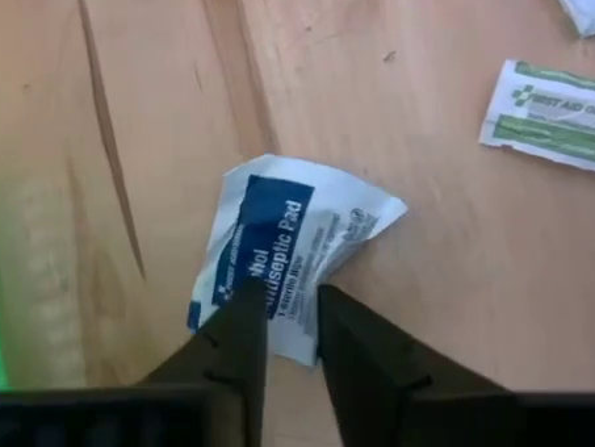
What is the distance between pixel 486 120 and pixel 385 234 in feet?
0.10

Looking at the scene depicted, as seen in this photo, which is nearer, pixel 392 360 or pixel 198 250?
pixel 392 360

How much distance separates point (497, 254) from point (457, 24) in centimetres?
5.0

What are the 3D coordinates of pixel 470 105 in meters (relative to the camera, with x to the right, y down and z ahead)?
(0.037, -0.025, 0.094)

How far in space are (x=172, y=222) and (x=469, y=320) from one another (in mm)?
67

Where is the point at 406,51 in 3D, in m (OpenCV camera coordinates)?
(0.023, -0.037, 0.094)

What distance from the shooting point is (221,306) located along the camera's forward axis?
0.311 ft

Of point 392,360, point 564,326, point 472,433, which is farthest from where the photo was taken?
point 564,326

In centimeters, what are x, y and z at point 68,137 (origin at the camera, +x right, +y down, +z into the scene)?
(-5.6, -2.1, 10.0)

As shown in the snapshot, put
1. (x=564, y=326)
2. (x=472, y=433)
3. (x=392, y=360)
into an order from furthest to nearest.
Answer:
(x=564, y=326), (x=392, y=360), (x=472, y=433)

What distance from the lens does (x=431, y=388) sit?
60 mm

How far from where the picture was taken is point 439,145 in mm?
94

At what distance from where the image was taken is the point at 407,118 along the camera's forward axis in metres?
0.09

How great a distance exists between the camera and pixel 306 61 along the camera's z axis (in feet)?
0.31

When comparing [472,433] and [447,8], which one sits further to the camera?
[447,8]

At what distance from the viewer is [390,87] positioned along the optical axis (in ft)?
0.31

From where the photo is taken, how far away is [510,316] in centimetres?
9.1

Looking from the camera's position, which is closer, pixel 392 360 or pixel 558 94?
pixel 392 360

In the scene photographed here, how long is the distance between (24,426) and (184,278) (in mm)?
62

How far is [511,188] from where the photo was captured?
0.09m

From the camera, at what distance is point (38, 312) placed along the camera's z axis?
0.10 meters

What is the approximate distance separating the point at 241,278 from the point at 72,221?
44 millimetres

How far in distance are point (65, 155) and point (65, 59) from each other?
24 mm
